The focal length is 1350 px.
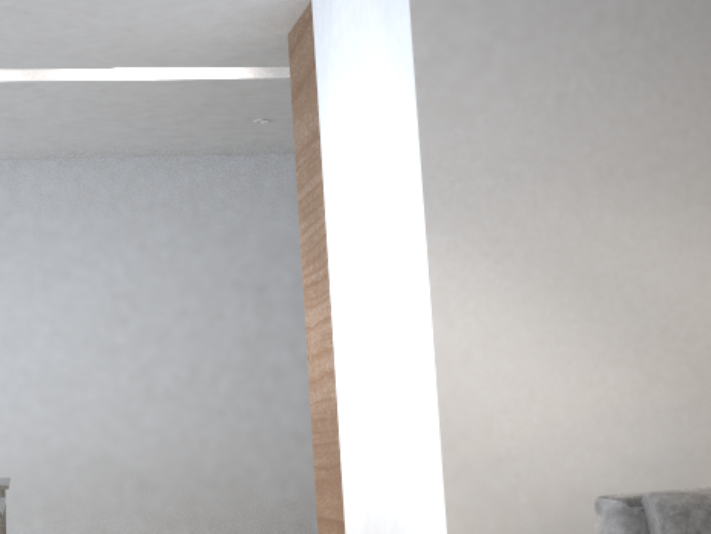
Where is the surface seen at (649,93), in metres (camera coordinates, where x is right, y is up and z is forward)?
(0.91, 0.54, 4.23)

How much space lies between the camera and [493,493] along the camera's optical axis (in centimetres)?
396

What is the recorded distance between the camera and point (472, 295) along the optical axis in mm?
4011

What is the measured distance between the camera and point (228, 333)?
331 inches

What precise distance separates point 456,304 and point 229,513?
4624mm

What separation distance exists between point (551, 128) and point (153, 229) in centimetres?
461

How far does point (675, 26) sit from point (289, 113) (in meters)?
3.45

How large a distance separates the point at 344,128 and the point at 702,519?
2.20 m

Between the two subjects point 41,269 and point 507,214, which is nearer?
point 507,214

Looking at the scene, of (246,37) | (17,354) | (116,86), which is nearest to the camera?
(246,37)

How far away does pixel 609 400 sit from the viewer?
161 inches

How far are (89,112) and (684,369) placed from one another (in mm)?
3940

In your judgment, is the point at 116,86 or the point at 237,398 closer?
the point at 116,86

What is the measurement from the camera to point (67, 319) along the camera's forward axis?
8.17m

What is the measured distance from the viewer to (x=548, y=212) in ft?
13.5

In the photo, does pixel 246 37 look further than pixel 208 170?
No

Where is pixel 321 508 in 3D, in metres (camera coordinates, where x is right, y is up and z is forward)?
(-0.14, -1.00, 5.58)

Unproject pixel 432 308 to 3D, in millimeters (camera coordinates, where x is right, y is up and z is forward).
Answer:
(225, -123, 3980)

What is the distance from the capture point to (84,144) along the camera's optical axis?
7.88 meters

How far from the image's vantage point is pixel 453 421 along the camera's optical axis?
3.96 m

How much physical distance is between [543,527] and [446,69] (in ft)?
4.55

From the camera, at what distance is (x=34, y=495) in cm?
800

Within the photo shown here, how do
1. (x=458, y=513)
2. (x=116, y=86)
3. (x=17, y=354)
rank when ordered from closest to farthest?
1. (x=458, y=513)
2. (x=116, y=86)
3. (x=17, y=354)
